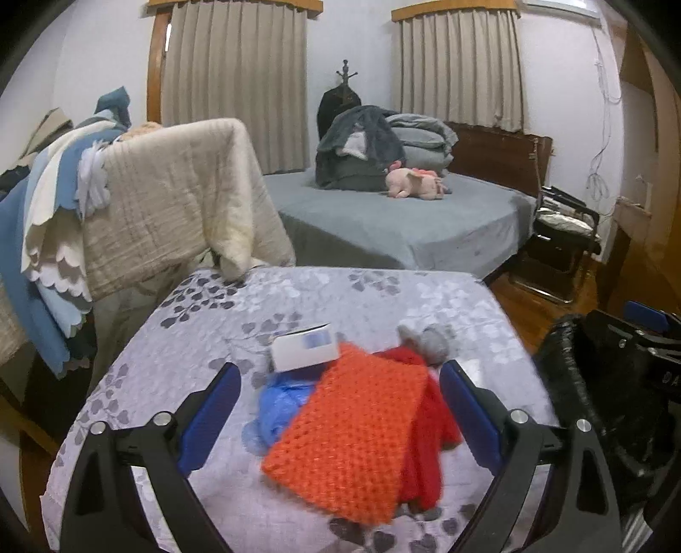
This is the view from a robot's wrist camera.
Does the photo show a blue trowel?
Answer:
No.
Where in the image can you see a floral-cloth table?
Answer:
362,293
Give a pixel on a grey bed, and its distance along the optical axis in cm.
Answer:
404,221, 84 cm
Can the hand, opened 4.7 cm, get around the white box?
Answer:
Yes.
Point to a grey wad.
Answer:
427,340
